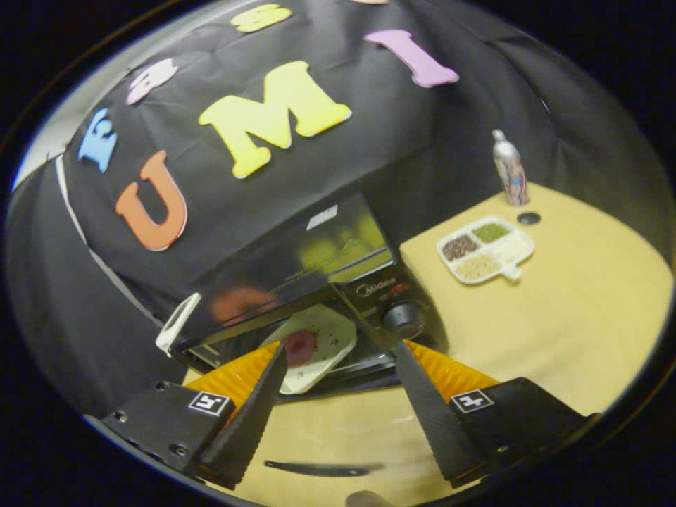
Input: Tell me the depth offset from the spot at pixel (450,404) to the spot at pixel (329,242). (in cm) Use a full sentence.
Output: The depth gap between the spot at pixel (450,404) and the farther spot at pixel (329,242) is 20.1 cm.
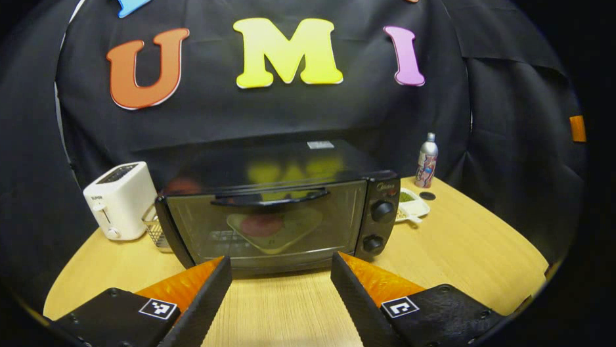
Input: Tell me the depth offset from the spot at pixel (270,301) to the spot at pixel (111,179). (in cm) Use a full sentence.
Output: The depth gap between the spot at pixel (270,301) and the farther spot at pixel (111,179) is 5.5 cm.
